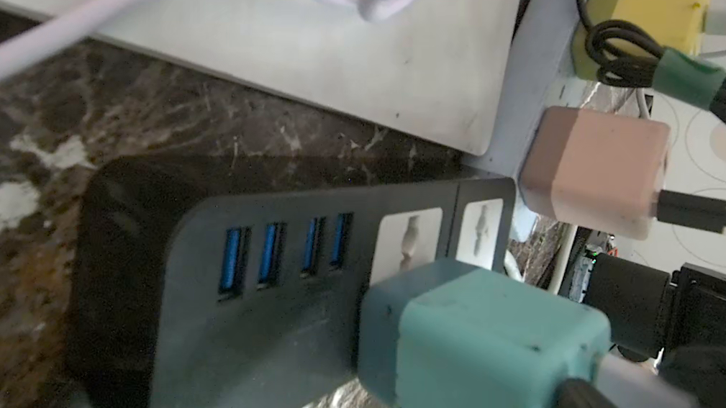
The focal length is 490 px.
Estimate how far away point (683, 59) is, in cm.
19.5
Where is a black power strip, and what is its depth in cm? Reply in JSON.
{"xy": [232, 257], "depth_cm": 8.9}
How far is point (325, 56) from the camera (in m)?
0.12
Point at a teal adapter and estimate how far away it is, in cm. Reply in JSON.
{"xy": [472, 344], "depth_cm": 9.9}
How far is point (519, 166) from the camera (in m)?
0.20
